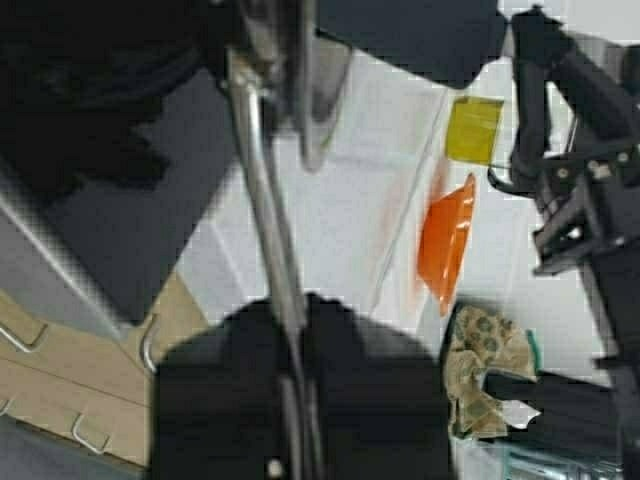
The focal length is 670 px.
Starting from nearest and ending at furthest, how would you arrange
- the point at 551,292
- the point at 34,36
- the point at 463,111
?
the point at 34,36 < the point at 463,111 < the point at 551,292

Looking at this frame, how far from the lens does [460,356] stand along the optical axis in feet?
4.066

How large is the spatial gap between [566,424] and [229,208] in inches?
49.37

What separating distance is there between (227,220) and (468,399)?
3.518 ft

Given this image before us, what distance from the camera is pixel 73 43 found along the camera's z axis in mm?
187

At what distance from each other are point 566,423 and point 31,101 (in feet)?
4.502

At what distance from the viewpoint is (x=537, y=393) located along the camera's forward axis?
1.367m

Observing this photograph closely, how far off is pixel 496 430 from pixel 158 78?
119.7 cm

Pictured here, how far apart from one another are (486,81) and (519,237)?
1.095 ft

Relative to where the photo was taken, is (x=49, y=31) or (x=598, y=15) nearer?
(x=49, y=31)

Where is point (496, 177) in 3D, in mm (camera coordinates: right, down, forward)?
(210, -101, 809)

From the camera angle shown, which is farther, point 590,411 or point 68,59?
point 590,411

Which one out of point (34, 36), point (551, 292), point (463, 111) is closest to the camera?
point (34, 36)

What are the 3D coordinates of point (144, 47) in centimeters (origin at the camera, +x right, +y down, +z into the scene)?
(-5.8, -6.9, 21.5)

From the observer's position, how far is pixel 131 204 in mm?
226

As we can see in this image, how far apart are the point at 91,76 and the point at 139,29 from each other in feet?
0.086

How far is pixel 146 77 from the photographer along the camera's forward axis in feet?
0.720

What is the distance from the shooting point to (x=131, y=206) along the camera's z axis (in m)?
0.226

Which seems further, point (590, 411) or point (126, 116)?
point (590, 411)

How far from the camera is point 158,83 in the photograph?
0.743 ft

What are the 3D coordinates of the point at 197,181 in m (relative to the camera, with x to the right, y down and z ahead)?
(-0.049, -0.031, 0.261)

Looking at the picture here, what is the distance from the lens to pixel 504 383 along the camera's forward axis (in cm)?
135.2

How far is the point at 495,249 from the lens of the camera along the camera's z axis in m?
1.184
